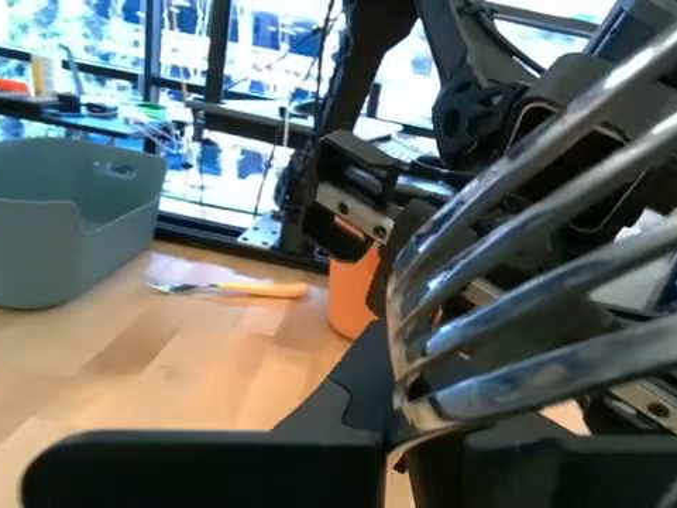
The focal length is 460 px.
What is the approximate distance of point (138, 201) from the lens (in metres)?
0.64

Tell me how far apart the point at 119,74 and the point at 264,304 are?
3.19 m

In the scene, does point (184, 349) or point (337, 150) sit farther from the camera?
point (184, 349)

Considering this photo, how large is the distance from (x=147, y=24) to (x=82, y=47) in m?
0.46

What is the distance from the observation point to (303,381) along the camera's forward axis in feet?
1.40

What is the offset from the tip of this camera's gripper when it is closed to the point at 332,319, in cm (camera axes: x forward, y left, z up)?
(40.0, 1.9, -5.3)

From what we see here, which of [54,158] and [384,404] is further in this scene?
[54,158]

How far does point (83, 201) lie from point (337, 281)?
414 millimetres

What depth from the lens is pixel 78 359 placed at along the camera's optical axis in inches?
15.62

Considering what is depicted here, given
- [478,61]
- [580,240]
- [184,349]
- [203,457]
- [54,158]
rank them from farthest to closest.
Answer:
[54,158]
[184,349]
[478,61]
[580,240]
[203,457]

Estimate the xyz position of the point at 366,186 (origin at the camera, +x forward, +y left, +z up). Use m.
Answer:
(0.199, -0.012, 0.029)

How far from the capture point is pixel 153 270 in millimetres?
577

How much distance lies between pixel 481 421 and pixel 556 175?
0.12 m

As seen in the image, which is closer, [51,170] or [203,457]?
[203,457]

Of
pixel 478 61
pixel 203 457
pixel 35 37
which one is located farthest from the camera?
pixel 35 37

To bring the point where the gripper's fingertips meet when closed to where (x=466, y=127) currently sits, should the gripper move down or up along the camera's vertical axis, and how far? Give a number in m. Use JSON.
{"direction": "up", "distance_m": 0.097}

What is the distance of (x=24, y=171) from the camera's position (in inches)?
23.30

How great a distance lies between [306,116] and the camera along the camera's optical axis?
1.16 metres

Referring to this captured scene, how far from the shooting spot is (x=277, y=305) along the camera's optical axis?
54.9 cm

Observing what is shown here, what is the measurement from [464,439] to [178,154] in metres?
2.41

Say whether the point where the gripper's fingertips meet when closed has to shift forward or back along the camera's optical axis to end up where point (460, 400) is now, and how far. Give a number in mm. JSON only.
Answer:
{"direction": "back", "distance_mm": 44}

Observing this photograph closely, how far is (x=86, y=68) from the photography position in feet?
10.10

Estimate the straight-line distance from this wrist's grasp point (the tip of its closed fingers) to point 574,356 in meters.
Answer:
0.06

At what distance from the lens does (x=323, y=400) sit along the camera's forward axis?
0.07 meters

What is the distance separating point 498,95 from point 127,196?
0.54 m

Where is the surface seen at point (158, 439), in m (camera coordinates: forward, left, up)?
(0.035, 0.014, -0.014)

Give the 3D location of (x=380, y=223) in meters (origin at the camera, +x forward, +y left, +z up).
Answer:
(0.196, -0.018, 0.013)
